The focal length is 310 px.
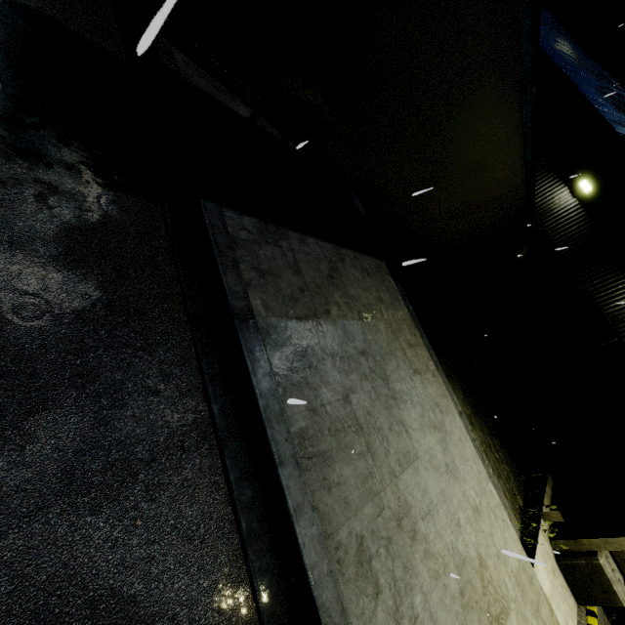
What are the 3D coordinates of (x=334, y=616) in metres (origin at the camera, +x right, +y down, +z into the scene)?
(0.20, 2.72, 2.79)

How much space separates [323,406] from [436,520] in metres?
2.54

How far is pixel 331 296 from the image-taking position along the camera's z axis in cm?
546

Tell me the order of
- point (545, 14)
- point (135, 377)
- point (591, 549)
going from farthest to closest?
point (545, 14), point (591, 549), point (135, 377)

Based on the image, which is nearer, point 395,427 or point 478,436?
point 395,427

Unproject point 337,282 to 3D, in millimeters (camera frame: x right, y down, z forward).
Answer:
(467, -558, 5855)

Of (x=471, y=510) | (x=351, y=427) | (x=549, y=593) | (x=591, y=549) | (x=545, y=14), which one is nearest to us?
(x=351, y=427)

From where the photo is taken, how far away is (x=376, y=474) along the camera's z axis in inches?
162

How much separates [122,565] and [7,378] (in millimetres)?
1553

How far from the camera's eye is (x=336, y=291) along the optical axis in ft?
18.6

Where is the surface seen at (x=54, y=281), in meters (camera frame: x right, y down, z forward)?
(-2.25, -0.27, 2.72)

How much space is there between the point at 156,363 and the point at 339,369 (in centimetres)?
251

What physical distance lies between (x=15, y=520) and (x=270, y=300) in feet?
9.86

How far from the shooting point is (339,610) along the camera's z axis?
2.85 metres

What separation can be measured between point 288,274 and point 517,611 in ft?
21.1

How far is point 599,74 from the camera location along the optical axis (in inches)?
422

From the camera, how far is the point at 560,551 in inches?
306

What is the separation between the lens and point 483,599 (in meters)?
4.50

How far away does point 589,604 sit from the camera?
23.7ft

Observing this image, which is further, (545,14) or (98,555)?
(545,14)

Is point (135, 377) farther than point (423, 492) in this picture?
No

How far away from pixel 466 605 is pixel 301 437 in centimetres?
337

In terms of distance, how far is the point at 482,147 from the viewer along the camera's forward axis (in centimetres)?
539
